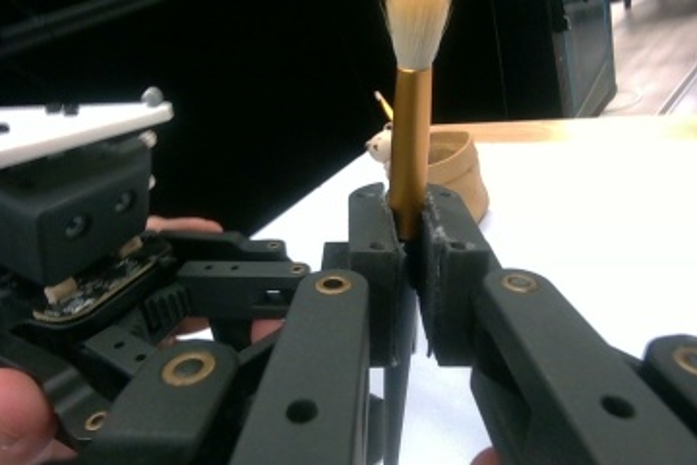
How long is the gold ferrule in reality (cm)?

around 3.8 cm

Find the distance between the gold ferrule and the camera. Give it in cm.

around 9.0 cm

